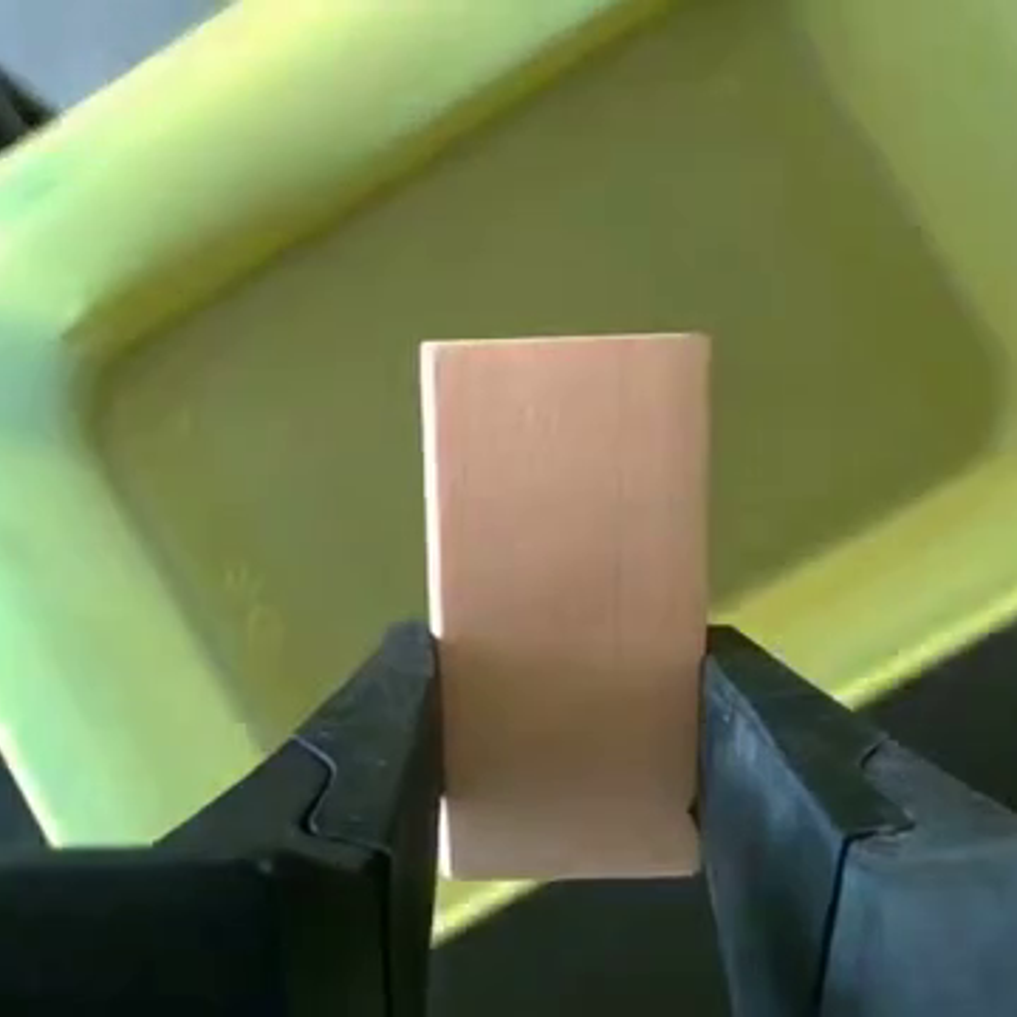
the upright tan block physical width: 3 cm
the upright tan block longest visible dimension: 6 cm
